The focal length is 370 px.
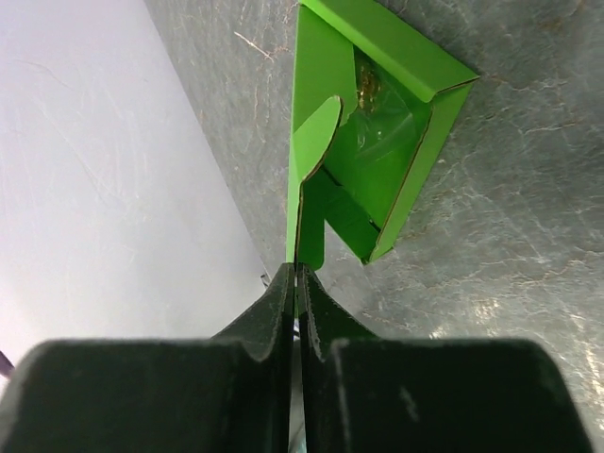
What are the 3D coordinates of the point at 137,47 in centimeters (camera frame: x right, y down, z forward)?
(-29.3, -32.2, 65.6)

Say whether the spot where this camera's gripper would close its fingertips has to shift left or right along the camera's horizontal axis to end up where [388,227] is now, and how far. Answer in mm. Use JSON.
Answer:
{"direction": "right", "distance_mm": 50}

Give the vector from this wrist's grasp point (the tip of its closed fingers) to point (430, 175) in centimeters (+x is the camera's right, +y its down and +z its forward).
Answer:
(6.5, -4.3, 2.7)

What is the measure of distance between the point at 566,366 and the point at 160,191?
0.67 metres

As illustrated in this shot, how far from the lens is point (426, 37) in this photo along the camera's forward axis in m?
0.14

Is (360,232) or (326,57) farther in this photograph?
(360,232)

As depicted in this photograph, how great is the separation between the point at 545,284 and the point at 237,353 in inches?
5.94

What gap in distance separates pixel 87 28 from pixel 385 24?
680 mm

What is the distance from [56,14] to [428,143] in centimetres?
72.9

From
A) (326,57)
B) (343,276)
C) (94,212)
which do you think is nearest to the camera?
(326,57)

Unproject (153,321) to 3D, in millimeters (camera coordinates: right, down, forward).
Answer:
(-283, 181, 706)

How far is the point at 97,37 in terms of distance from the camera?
24.98 inches

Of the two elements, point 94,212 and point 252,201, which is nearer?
point 252,201

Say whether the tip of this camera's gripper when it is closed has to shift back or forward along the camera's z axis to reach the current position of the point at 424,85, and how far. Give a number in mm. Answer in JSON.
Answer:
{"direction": "back", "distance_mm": 25}

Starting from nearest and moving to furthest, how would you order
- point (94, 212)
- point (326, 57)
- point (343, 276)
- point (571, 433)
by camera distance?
point (571, 433) < point (326, 57) < point (343, 276) < point (94, 212)

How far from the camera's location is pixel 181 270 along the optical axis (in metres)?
0.72

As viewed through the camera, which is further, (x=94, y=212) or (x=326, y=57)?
(x=94, y=212)

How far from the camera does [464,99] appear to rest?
13.9 centimetres

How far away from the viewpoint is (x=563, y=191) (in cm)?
12.2

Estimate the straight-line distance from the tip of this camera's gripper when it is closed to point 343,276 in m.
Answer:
0.20

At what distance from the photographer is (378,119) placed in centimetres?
18.0

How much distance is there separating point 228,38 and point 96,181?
449mm

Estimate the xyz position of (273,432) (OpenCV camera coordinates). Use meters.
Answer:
(-0.005, 0.035, 0.062)

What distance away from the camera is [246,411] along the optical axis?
4.0 centimetres

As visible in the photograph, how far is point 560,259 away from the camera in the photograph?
134 mm

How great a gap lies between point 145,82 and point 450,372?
0.75 meters

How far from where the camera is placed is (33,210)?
0.62m
